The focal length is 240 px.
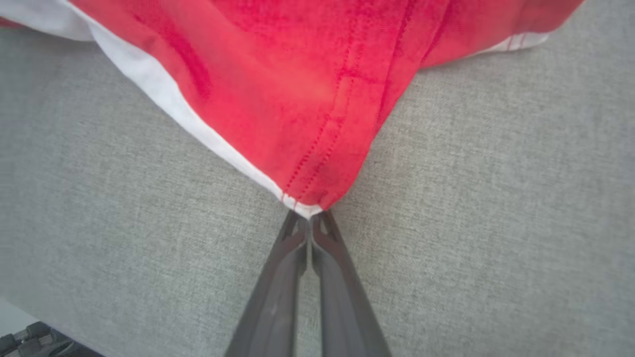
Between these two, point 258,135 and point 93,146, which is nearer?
point 258,135

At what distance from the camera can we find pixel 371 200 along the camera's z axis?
102 millimetres

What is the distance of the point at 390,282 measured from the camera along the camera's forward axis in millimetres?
97

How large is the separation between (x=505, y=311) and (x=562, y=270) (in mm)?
28

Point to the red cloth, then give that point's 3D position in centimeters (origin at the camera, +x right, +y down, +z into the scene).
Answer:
(297, 89), at (-0.8, -4.3, 9.6)

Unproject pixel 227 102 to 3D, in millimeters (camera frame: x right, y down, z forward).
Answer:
(-38, -39, 101)

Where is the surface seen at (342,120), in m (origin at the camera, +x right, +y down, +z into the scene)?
(0.010, -0.031, 0.096)

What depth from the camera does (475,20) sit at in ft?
0.289

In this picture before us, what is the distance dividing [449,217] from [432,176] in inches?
0.72

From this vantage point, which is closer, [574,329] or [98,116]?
[574,329]

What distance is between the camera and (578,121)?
0.326 ft

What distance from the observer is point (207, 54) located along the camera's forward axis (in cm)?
10.0

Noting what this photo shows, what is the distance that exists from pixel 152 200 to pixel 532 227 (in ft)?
0.541

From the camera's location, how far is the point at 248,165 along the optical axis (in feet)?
0.326

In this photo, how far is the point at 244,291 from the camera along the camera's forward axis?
104mm

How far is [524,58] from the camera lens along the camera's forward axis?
0.349ft

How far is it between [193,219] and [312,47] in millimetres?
93

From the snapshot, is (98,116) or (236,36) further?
(98,116)
